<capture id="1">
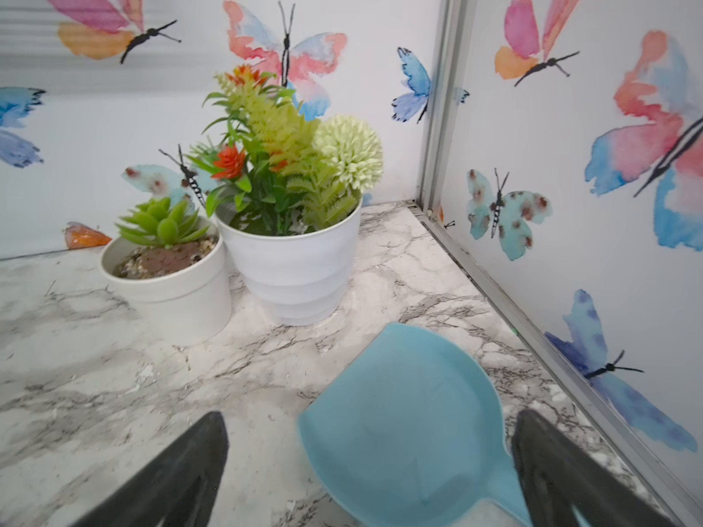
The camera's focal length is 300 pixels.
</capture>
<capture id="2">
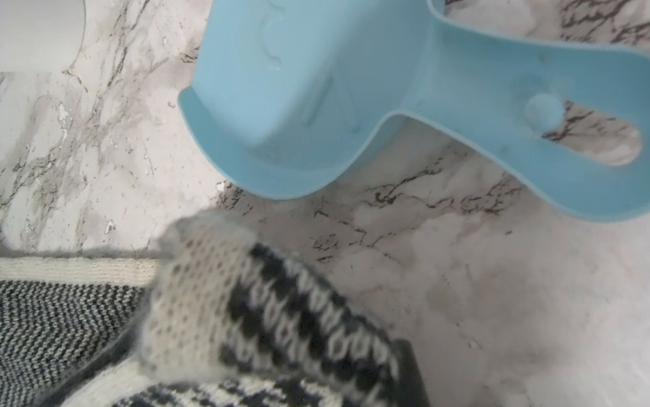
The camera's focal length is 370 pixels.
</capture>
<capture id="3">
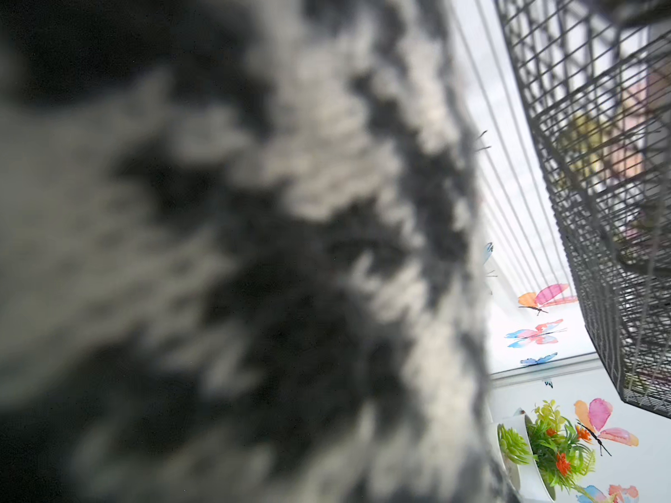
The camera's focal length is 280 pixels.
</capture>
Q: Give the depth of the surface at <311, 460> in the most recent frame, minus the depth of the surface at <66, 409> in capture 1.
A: -20 centimeters
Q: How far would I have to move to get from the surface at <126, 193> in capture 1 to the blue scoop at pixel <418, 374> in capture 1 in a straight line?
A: 43 centimeters
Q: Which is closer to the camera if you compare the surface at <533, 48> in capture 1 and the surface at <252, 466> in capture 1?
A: The surface at <252, 466> in capture 1
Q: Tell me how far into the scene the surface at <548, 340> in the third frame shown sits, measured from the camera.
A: 62 centimeters
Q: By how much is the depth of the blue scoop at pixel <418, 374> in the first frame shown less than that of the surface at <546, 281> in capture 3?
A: 15 centimeters
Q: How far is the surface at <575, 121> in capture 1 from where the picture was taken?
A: 28 centimeters
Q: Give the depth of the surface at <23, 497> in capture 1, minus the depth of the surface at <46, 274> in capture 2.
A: -10 centimeters
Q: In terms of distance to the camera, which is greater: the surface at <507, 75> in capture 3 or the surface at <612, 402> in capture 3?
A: The surface at <612, 402> in capture 3
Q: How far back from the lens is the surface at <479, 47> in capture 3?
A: 18 centimeters
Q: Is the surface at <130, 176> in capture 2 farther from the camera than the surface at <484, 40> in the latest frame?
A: Yes
